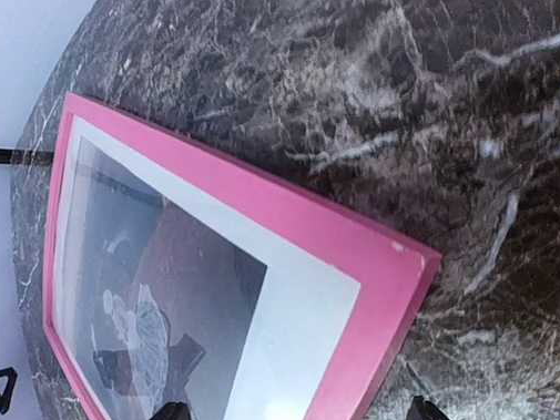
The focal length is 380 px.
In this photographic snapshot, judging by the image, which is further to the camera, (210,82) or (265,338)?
(210,82)

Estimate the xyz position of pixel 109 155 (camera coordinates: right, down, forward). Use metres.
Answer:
(-0.153, -0.050, 0.316)

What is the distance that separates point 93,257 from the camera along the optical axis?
33.9 cm

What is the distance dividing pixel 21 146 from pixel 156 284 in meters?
0.630

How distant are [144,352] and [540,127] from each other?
29.4 cm

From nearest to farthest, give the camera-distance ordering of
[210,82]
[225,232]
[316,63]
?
[316,63] < [225,232] < [210,82]

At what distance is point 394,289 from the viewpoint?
0.438 ft

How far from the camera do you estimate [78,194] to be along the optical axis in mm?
370

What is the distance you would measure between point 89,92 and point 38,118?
0.886 ft

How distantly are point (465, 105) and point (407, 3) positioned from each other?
56mm

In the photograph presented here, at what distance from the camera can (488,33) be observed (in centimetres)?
12.4

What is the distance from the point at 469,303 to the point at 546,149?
65mm

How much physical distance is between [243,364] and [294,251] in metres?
0.075

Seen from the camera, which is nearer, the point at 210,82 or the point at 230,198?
the point at 230,198

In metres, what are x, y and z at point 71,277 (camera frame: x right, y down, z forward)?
(-0.242, 0.075, 0.390)

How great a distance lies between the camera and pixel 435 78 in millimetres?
140

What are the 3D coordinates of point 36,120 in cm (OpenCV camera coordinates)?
(-44.0, -16.6, 57.9)

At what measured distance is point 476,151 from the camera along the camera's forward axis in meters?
0.130

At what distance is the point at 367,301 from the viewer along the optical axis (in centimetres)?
14.1

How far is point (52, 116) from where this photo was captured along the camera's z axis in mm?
495

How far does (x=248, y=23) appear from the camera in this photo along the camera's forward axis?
0.700ft

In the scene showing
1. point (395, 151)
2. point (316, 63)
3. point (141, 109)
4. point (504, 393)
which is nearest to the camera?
point (504, 393)

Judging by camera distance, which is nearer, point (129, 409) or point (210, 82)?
point (210, 82)
